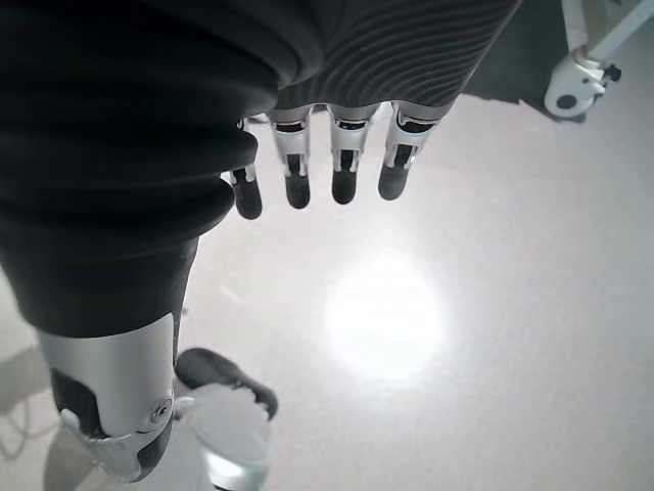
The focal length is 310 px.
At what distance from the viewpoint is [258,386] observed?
0.523 m

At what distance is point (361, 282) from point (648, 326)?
1.944ft

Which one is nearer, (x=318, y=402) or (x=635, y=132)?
(x=318, y=402)

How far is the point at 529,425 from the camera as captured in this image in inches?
21.81

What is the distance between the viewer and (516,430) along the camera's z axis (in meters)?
0.550

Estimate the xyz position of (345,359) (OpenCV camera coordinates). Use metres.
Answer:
(0.041, 0.196, 0.555)

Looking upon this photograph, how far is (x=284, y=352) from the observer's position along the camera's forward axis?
0.549 m

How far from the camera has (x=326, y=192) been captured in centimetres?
63.4

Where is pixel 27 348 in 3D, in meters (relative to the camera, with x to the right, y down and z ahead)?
(-0.493, 0.165, 0.518)

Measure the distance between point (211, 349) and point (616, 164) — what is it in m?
0.987

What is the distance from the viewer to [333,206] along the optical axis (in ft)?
2.062

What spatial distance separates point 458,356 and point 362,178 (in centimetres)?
38.8

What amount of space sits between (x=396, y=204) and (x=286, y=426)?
1.502 ft

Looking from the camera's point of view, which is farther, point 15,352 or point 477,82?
point 477,82

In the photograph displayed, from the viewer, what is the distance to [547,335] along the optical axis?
60.1 centimetres

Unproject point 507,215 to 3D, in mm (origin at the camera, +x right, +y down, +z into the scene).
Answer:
(392, -72, 665)

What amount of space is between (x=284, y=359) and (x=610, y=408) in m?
0.608

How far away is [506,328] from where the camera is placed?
0.596 m

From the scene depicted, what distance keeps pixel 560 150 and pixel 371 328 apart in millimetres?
621

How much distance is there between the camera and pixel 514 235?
2.141 ft
